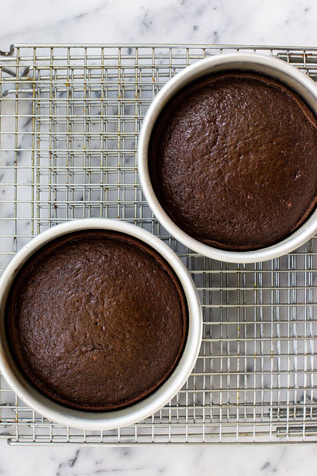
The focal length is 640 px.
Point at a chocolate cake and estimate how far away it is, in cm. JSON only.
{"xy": [97, 320], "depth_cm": 68.4}
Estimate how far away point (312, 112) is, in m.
0.701
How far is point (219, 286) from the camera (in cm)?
78.4
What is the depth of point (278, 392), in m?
0.775
